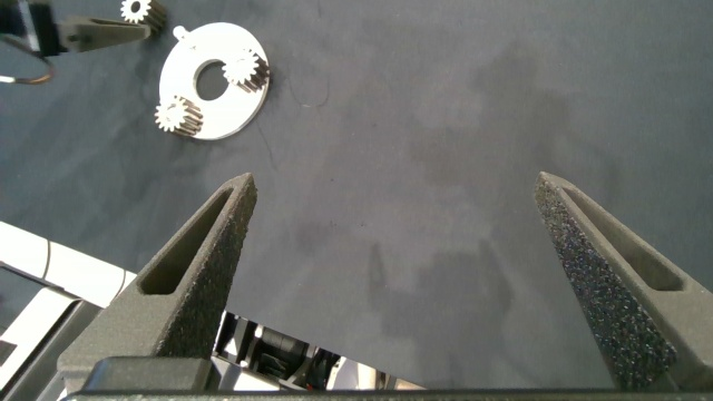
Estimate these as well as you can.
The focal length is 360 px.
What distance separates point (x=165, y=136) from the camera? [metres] 0.429 metres
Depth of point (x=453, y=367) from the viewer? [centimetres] 33.4 centimetres
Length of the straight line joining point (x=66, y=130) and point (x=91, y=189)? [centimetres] 9.2 centimetres
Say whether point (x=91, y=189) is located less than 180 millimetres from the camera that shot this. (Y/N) N
